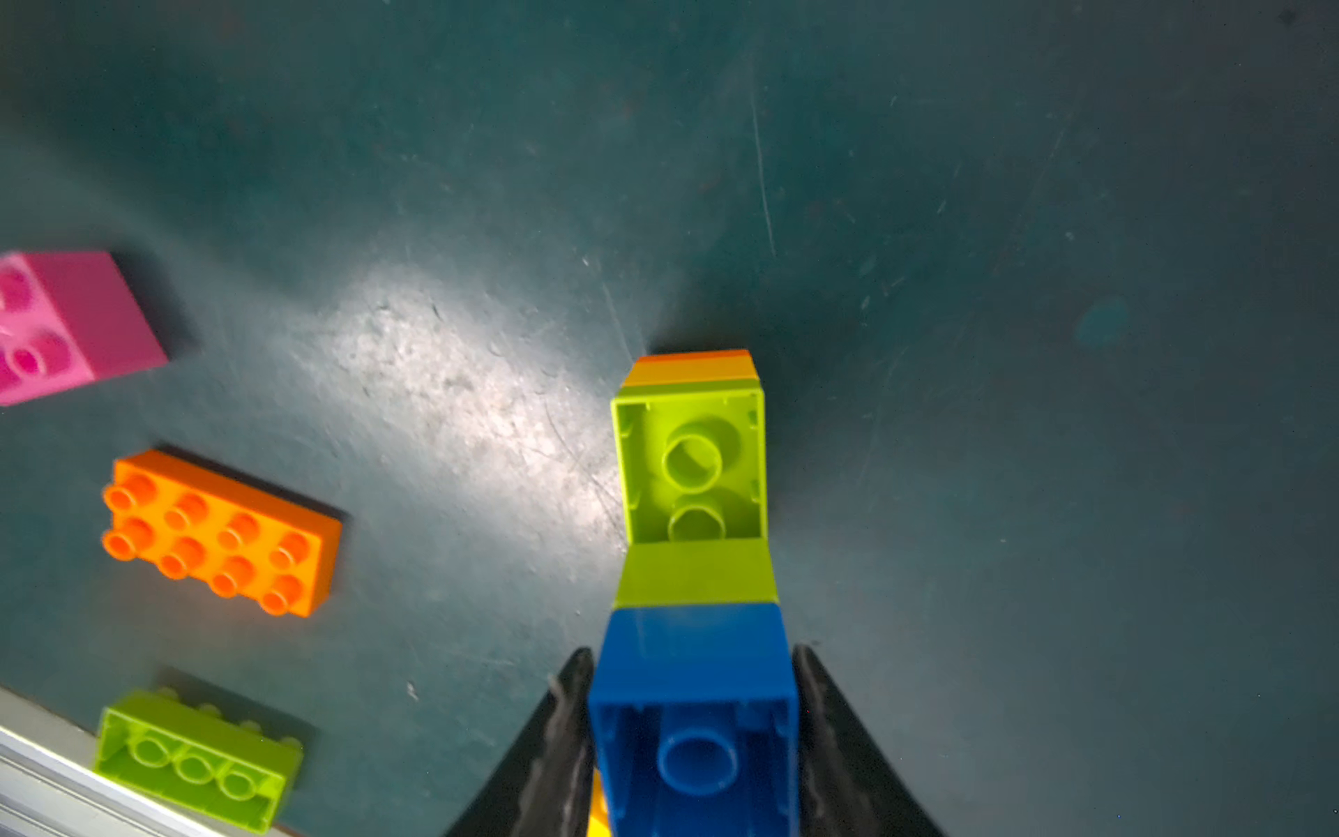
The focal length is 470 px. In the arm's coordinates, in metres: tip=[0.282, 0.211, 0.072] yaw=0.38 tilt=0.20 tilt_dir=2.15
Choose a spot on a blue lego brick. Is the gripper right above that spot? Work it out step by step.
Blue lego brick: pixel (694, 699)
Going straight down, the gripper lands at: (685, 676)
Error right in the picture ≈ 0.002 m
Error up in the picture ≈ 0.019 m (measured in the arm's xy plane; from this camera angle, the point appears below the landing spot)
Picture right, in the arm's axes = (cos(yaw), sin(yaw)) = (cos(0.38), sin(0.38)) = (0.929, 0.371)
Picture up, in the arm's axes = (-sin(yaw), cos(yaw)) = (-0.371, 0.929)
Move = error right × picture right + error up × picture up = 0.002 × (0.929, 0.371) + 0.019 × (-0.371, 0.929) = (-0.005, 0.018) m
Goal = tip + move = (0.282, 0.211) + (-0.005, 0.018) = (0.277, 0.229) m
Length of the move = √((-0.005)² + 0.018²) = 0.019 m
Lined up (within 0.02 m)? 0.019 < 0.02, so yes
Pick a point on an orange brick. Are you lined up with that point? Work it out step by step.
Orange brick: pixel (690, 367)
Going straight down, the gripper lands at: (685, 676)
Error right in the picture ≈ -0.001 m
Error up in the picture ≈ 0.052 m
Picture right, in the arm's axes = (cos(yaw), sin(yaw)) = (cos(0.38), sin(0.38)) = (0.929, 0.371)
Picture up, in the arm's axes = (-sin(yaw), cos(yaw)) = (-0.371, 0.929)
Move = error right × picture right + error up × picture up = -0.001 × (0.929, 0.371) + 0.052 × (-0.371, 0.929) = (-0.020, 0.048) m
Goal = tip + move = (0.282, 0.211) + (-0.020, 0.048) = (0.262, 0.259) m
Length of the move = √((-0.020)² + 0.048²) = 0.052 m
Lined up (within 0.02 m)? 0.052 ≥ 0.02, so no
